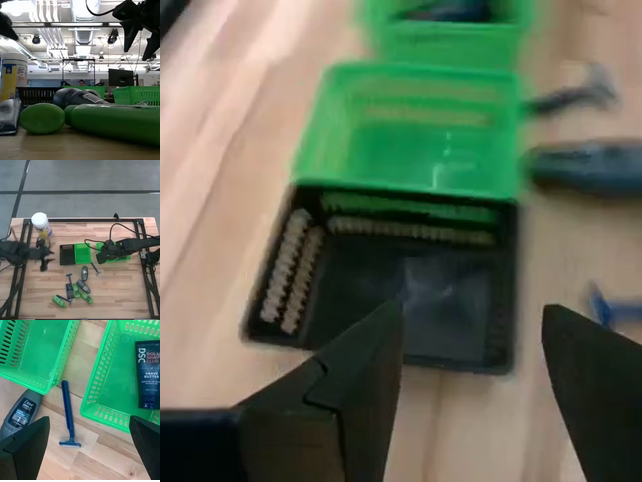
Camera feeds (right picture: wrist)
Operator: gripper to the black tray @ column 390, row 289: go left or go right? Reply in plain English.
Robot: From the hand's current position, the black tray @ column 390, row 289 is to the left.
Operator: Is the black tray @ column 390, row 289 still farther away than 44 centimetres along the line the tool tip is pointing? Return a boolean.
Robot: false
